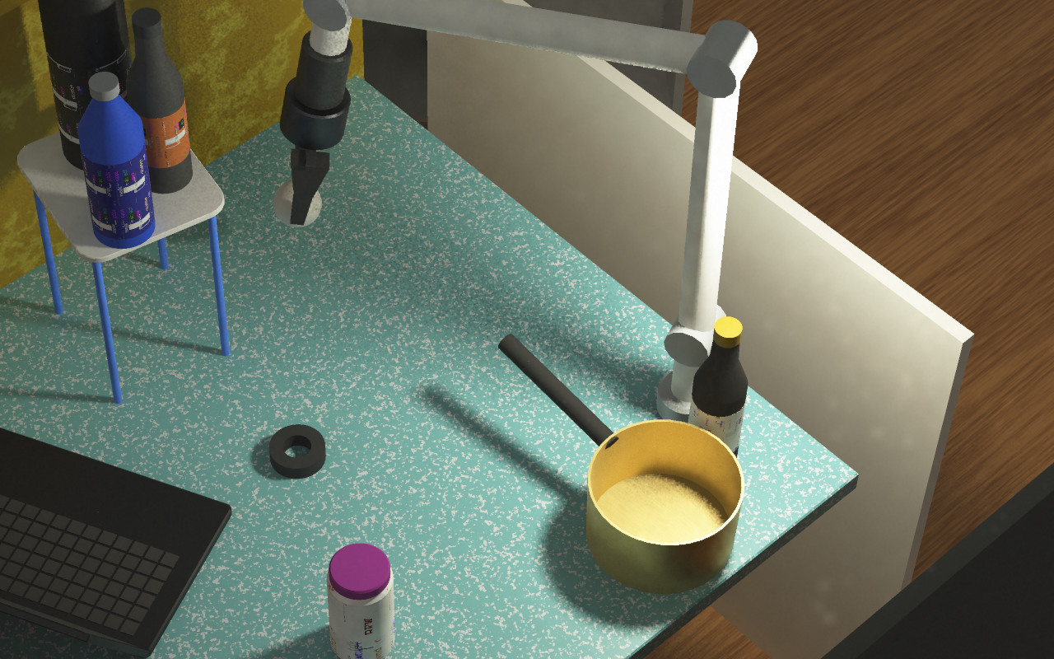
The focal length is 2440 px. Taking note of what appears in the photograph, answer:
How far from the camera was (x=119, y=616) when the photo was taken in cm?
260.6

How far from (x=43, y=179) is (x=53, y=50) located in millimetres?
174

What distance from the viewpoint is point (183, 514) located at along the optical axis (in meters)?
2.695

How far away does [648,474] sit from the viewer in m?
2.759

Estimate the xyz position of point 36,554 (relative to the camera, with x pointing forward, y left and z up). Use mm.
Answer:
(2655, 534, -245)

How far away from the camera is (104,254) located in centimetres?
260.7

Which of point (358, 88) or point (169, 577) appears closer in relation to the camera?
point (169, 577)

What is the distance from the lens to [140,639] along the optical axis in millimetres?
2588

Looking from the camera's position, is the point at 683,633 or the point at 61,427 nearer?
the point at 61,427

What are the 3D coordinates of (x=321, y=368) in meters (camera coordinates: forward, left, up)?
(2.852, 0.240, -0.046)

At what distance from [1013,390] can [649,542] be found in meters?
1.361

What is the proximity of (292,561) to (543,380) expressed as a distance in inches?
13.39

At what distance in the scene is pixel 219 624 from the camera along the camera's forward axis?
2617mm

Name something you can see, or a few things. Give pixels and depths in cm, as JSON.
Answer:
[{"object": "bottle", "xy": [159, 105], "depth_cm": 256.7}]

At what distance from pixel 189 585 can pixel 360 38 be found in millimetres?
830

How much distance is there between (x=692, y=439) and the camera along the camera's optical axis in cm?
270.4

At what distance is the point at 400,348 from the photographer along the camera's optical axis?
9.434ft

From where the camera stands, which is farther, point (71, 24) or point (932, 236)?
point (932, 236)
